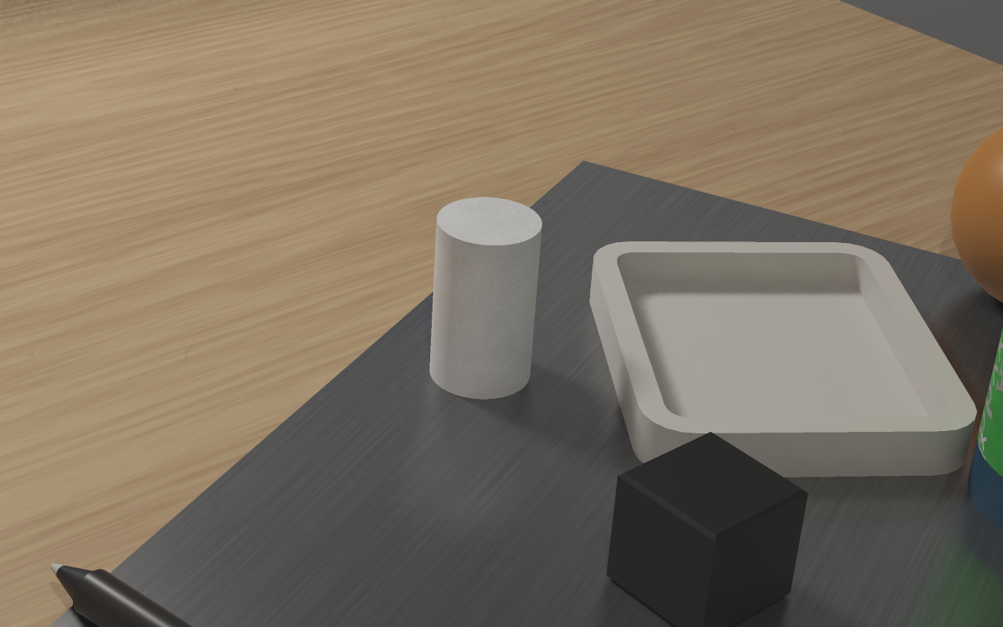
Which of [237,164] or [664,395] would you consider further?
[237,164]

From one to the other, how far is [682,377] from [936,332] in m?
0.093

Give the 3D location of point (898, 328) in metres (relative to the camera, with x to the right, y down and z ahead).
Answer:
(0.120, 0.005, 0.539)

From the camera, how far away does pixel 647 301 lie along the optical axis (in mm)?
562

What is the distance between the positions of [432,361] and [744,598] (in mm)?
132

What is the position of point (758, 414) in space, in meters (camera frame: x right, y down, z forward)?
(0.074, 0.029, 0.509)

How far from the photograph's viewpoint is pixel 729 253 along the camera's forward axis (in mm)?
569

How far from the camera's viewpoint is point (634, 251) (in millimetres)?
565

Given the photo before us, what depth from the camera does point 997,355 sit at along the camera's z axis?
1.536 feet

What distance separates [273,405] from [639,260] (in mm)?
131

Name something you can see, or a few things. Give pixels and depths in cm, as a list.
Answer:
- tray [778, 357]: 53.7 cm
- cube [705, 534]: 41.0 cm

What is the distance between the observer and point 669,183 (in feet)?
2.137

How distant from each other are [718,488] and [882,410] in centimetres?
10.8

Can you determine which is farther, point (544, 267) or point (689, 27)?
point (689, 27)

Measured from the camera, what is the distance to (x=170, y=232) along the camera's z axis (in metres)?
0.595

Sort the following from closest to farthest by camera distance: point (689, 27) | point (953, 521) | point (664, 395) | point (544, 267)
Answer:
1. point (953, 521)
2. point (664, 395)
3. point (544, 267)
4. point (689, 27)

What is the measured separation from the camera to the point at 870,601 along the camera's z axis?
1.454ft

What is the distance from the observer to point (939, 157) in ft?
2.250
